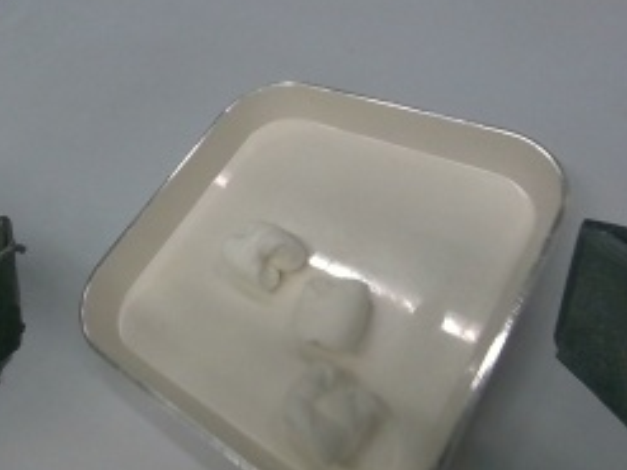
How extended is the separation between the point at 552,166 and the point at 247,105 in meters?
0.135

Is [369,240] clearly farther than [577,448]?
Yes

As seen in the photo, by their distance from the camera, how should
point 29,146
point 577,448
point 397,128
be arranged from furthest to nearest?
point 29,146 > point 397,128 > point 577,448

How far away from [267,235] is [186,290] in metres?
0.044

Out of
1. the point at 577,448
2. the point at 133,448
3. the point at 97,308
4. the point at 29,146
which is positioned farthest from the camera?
the point at 29,146

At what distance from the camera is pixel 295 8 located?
1.069 feet

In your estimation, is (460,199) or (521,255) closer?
(521,255)

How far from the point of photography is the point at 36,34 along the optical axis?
0.393 m

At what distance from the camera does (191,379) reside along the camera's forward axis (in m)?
0.209

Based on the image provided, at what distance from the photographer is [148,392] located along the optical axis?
7.55 inches

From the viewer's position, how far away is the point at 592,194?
8.55 inches

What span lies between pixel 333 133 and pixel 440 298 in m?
0.095

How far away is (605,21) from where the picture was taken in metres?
0.263

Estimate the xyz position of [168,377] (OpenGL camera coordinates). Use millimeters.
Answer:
(-57, -56, -212)

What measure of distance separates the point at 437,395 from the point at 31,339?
174mm

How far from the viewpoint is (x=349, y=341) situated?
20.4 cm

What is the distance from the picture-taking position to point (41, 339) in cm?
23.6

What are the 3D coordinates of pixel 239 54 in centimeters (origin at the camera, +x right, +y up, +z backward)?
(-4.3, 10.5, -31.5)

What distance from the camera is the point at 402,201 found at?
23.2 cm

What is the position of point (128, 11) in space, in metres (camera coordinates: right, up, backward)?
(-0.133, 0.161, -0.374)

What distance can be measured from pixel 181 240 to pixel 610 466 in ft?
0.568

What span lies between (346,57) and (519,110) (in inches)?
3.60

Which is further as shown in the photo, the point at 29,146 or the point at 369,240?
the point at 29,146
